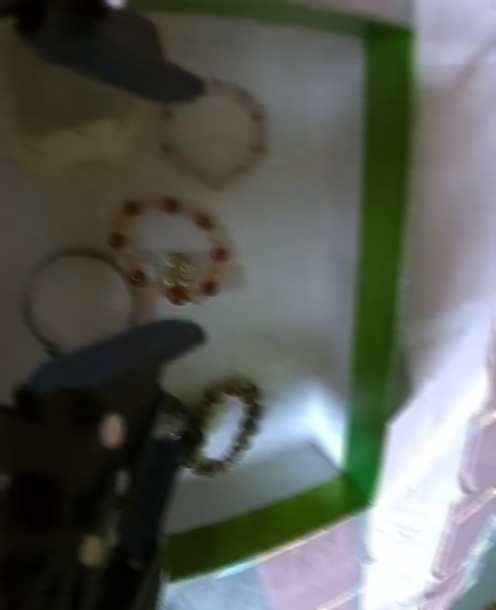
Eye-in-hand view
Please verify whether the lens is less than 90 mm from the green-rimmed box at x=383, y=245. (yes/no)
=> No
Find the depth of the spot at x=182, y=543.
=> 234 mm
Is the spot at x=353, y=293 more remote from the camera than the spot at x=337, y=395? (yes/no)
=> No
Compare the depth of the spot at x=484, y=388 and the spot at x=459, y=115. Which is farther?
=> The spot at x=484, y=388
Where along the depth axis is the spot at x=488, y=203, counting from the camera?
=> 307 mm
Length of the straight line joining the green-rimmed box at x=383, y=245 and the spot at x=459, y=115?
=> 153 mm
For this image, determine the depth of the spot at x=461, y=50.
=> 247 mm
